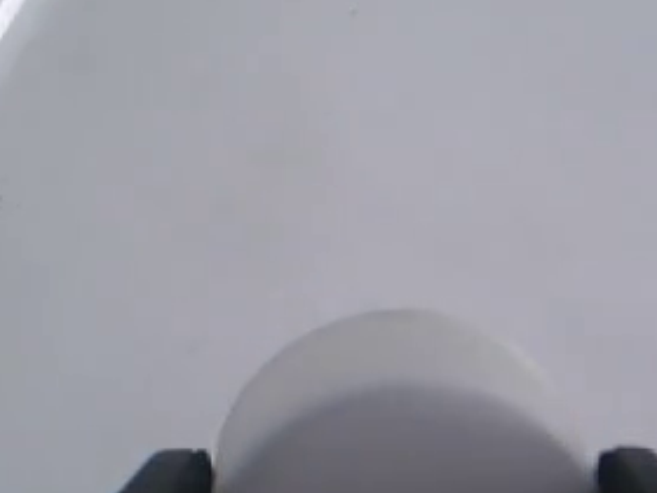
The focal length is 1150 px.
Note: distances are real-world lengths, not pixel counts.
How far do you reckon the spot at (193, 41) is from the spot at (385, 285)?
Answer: 6.2 centimetres.
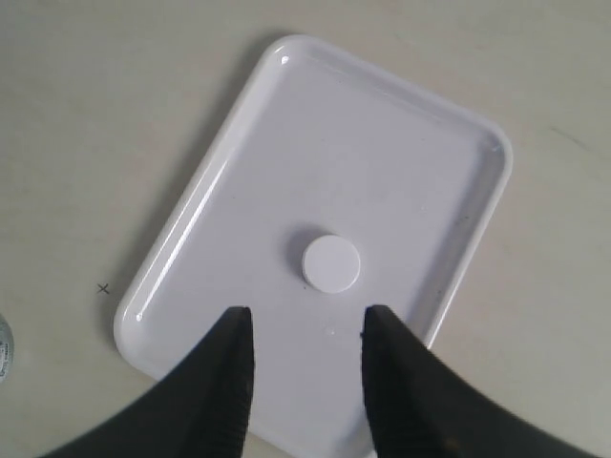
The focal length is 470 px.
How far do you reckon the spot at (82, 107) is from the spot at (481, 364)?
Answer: 33.7 centimetres.
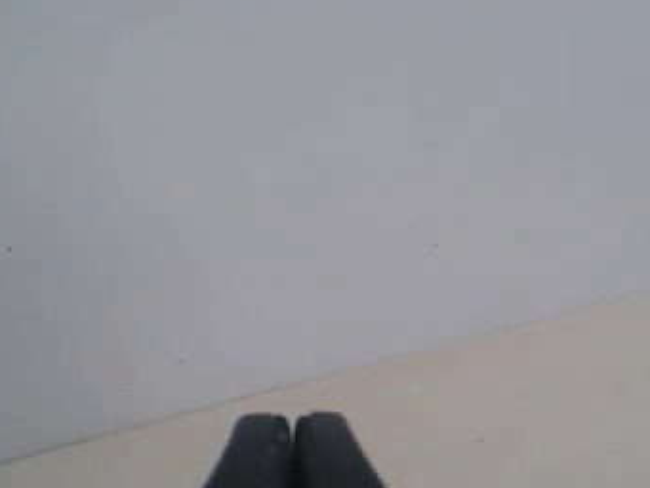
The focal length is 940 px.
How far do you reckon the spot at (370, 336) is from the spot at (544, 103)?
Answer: 21.0 centimetres.
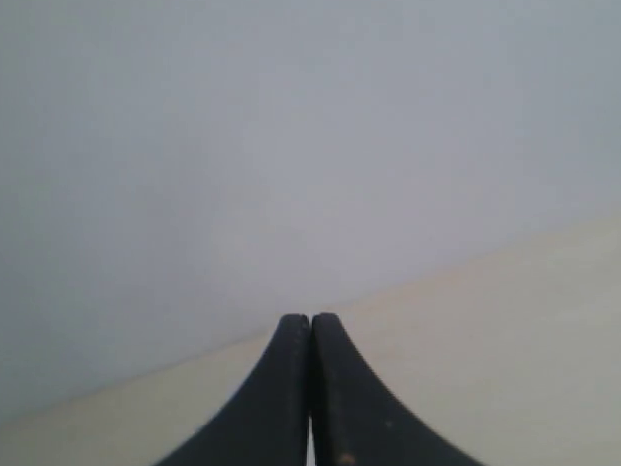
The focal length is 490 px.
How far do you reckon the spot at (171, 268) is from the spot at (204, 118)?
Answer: 22.6 centimetres.
